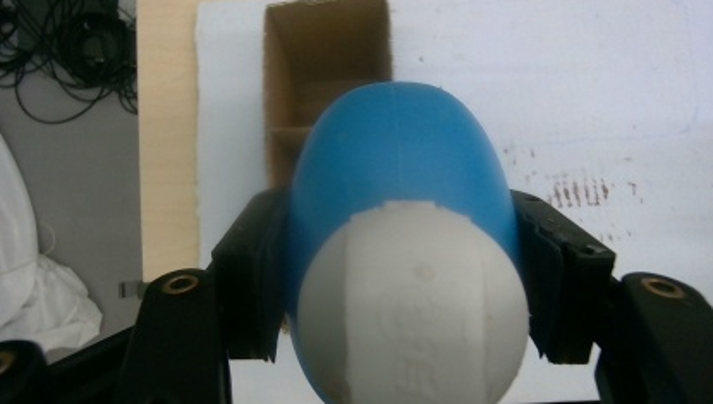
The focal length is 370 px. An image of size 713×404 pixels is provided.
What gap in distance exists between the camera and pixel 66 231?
1131mm

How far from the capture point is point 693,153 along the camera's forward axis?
43.6cm

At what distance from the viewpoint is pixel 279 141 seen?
0.298 meters

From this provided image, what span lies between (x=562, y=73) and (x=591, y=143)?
91 mm

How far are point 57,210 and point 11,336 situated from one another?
0.375 m

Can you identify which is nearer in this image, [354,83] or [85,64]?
[354,83]

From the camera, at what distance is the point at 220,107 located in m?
0.458

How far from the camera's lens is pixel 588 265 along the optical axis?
2.82 inches

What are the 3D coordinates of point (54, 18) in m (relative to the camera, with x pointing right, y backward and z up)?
(-0.939, -1.148, 0.571)

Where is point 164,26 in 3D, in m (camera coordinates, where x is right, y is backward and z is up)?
(-0.249, -0.478, 0.227)

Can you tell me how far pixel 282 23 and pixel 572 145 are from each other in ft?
1.157

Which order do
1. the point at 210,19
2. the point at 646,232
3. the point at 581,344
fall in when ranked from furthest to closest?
the point at 210,19
the point at 646,232
the point at 581,344

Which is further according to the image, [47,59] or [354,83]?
[47,59]

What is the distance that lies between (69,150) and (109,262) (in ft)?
1.219

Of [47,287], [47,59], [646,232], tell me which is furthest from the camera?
[47,59]

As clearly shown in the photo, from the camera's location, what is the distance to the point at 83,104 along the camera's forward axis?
3.784 ft

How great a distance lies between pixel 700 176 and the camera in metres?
0.434

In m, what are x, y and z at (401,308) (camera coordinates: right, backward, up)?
(0.007, -0.059, -0.017)

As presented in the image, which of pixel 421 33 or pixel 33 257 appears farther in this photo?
pixel 33 257

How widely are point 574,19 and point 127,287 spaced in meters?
0.656

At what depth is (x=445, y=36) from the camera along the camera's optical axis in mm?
451

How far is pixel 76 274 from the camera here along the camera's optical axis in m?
1.123

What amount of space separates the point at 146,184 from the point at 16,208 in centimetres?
98.4
